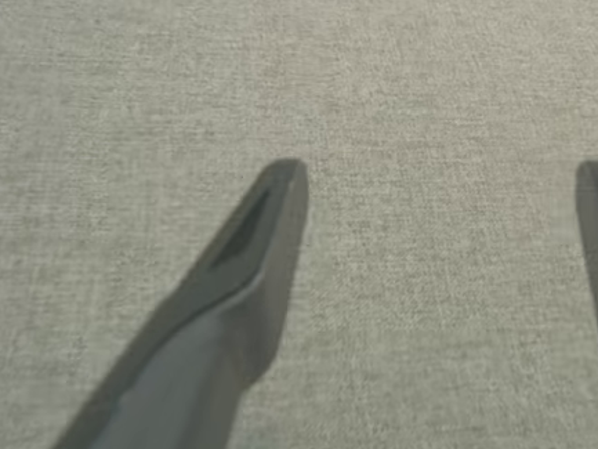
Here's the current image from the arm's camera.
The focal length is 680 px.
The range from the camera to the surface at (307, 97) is 21.6 centimeters.
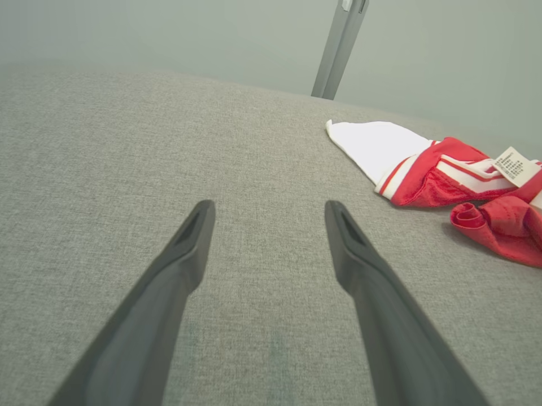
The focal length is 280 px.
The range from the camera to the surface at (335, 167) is 27.3 centimeters.
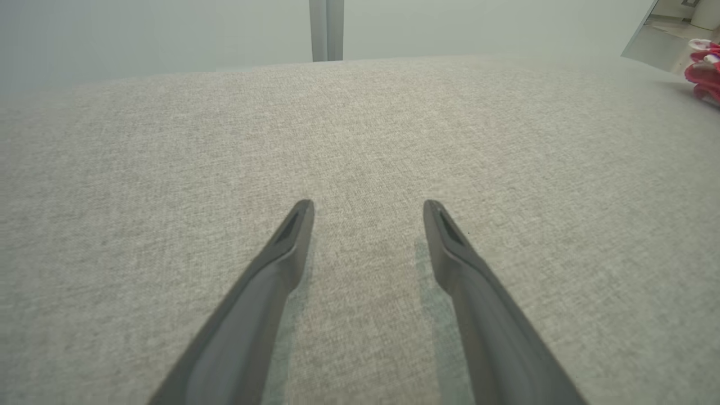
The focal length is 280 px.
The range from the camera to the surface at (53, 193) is 12.3 centimeters.
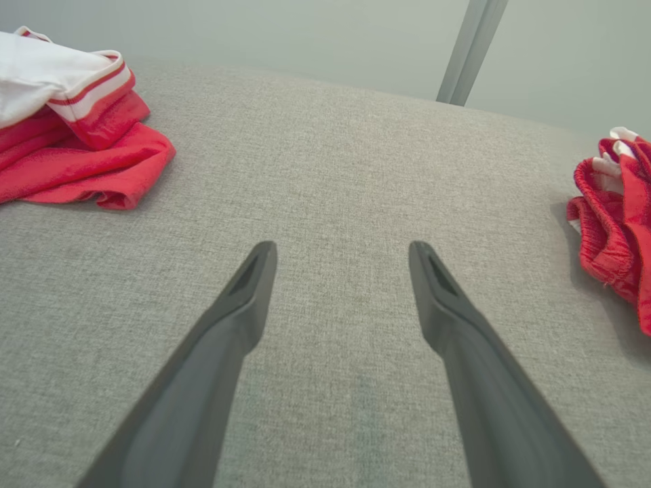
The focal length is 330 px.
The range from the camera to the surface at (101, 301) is 16.0 centimeters.
